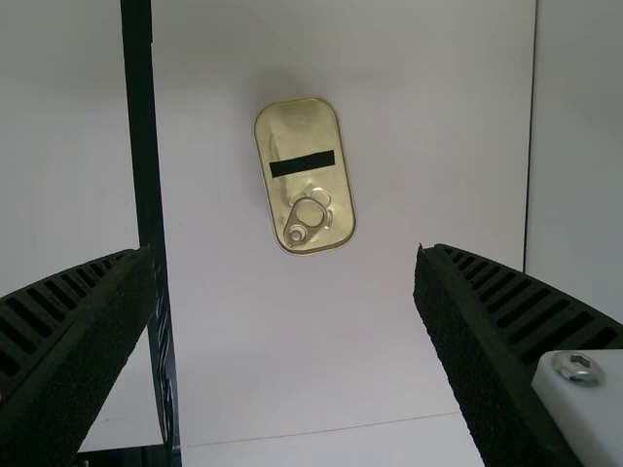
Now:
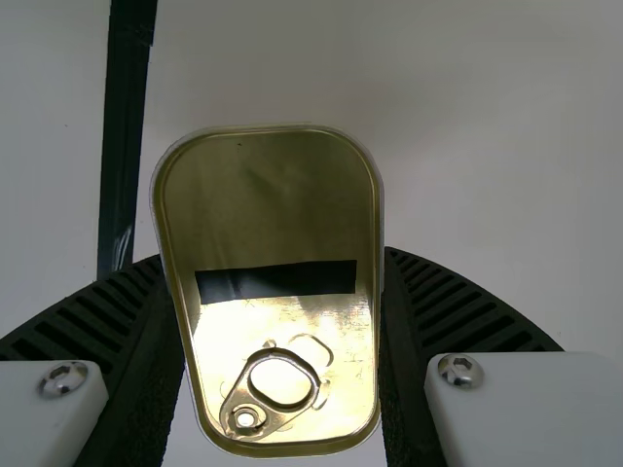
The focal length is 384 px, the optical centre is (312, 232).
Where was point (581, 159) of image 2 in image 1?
[436, 60]
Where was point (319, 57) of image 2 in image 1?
[258, 28]
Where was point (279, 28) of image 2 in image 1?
[230, 16]
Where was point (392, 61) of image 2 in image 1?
[303, 23]
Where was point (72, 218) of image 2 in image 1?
[113, 168]
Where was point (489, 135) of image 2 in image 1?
[375, 56]
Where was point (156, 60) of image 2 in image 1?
[155, 49]
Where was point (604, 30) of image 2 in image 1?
out of view
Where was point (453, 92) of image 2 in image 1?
[345, 34]
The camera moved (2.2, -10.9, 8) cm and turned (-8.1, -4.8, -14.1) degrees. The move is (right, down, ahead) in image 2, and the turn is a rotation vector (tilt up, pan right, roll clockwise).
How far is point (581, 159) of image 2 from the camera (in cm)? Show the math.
Same point in image 1: (436, 60)
Lens distortion: small
Without the rotation = (436, 60) rotated by (8.1, 4.8, 14.1) degrees = (533, 27)
Parallax in y = 27 − 159 = -132 px
Pixels from centre = 27 − 232 = -205 px
Depth = (focal length × move down − pixels from centre × move ahead) ÷ parallax = (384 × (-10.9) − (-205) × 8) ÷ (-132) = (-4185.6 − (-1640)) ÷ (-132) = -2545.6 ÷ (-132) = 19.3 cm
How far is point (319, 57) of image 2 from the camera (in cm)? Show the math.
Same point in image 1: (258, 28)
Lens distortion: small
Without the rotation = (258, 28) rotated by (8.1, 4.8, 14.1) degrees = (350, -50)
Parallax in y = -50 − 57 = -107 px
Pixels from centre = -50 − 232 = -282 px
Depth = (focal length × move down − pixels from centre × move ahead) ÷ parallax = (384 × (-10.9) − (-282) × 8) ÷ (-107) = (-4185.6 − (-2256)) ÷ (-107) = -1929.6 ÷ (-107) = 18.0 cm
